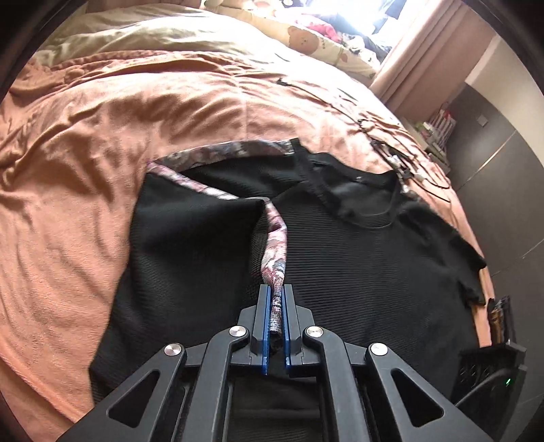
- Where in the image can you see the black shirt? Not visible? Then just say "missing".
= (357, 272)
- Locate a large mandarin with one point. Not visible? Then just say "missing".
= missing
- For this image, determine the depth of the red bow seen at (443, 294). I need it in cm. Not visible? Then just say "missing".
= missing
